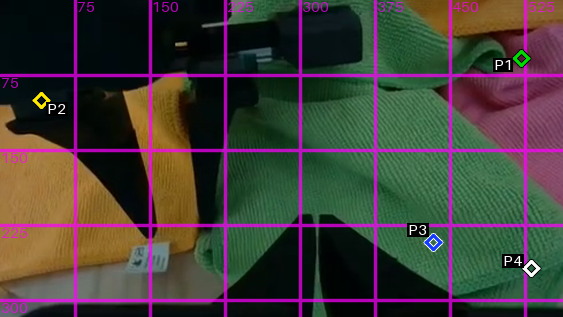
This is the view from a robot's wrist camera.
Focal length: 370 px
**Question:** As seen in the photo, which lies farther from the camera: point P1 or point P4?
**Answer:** Point P1

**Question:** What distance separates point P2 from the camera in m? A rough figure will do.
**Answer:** 0.14 metres

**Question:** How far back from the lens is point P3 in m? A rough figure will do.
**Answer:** 0.15 metres

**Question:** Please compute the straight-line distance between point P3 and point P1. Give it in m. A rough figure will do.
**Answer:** 0.11 metres

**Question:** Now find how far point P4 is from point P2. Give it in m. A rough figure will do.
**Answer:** 0.20 metres

